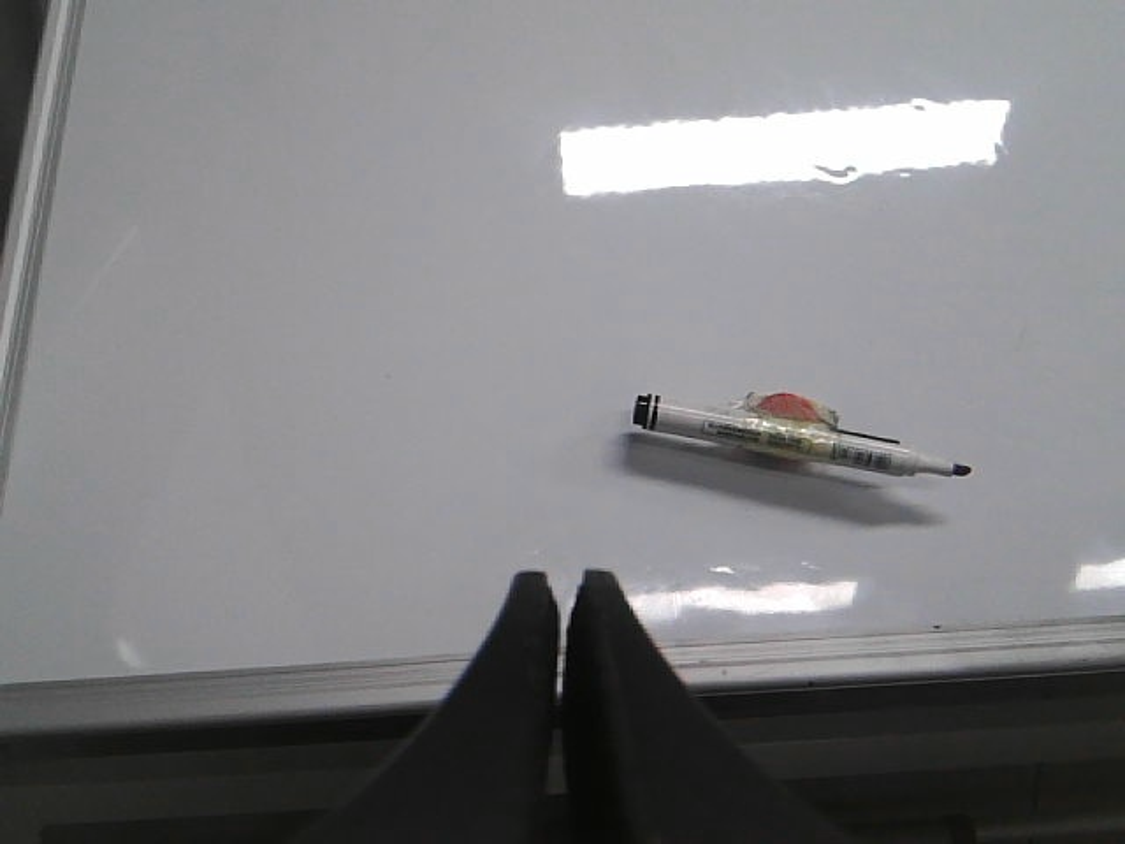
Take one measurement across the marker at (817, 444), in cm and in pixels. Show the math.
Real size ≈ 13.5 cm
Edges: (635, 408), (965, 474)
Size in the image = √((965 - 635)² + (474 - 408)²) = 337 px
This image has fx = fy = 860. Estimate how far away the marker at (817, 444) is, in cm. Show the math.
Depth = focal length · real size / size in the image = 860 · 13.5 / 337 = 34.5 cm
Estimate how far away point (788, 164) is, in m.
0.424
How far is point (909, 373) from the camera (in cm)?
38.8
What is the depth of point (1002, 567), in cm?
36.2
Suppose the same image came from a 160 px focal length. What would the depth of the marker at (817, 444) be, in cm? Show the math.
Depth = focal length · real size / size in the image = 160 · 13.5 / 337 = 6.4 cm
